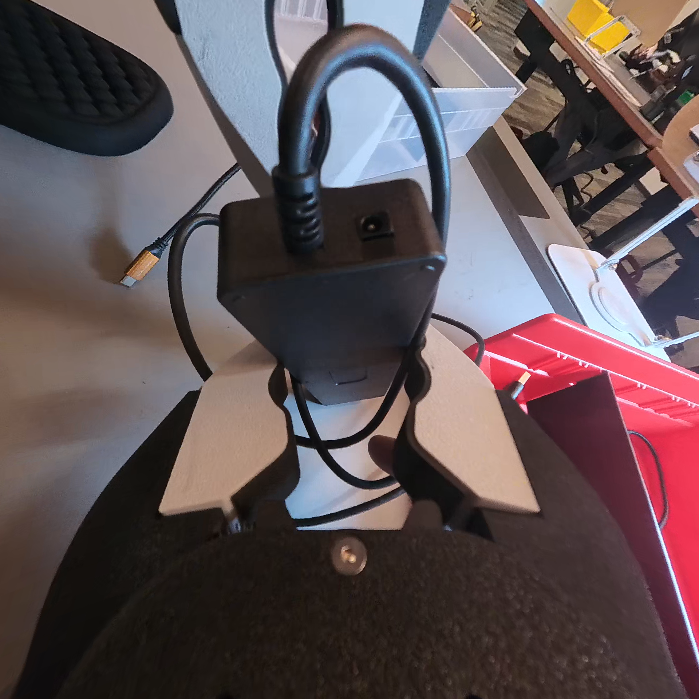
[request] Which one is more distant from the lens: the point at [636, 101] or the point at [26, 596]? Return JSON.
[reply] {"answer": "point at [636, 101]"}
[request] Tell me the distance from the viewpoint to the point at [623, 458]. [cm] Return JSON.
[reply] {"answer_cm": 20.2}
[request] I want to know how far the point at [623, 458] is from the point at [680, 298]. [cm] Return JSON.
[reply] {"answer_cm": 210.3}
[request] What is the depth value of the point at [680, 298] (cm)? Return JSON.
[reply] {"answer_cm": 155.7}
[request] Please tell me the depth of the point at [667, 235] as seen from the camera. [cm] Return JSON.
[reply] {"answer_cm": 120.8}
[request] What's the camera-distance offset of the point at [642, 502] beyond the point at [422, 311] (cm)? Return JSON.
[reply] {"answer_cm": 11.0}
